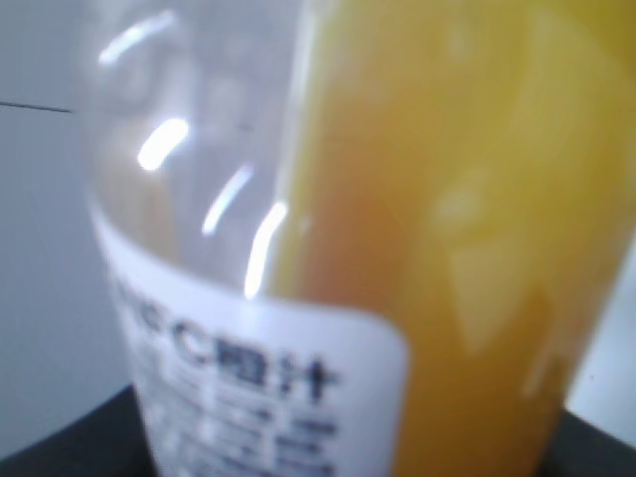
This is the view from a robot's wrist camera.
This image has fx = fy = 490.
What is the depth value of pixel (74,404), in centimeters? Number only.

35.7

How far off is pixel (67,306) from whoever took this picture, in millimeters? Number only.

368

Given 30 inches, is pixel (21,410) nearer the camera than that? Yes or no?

Yes

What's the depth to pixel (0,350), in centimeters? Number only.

36.0

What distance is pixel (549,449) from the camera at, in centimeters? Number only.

6.7

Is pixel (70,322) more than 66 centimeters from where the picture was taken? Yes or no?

No

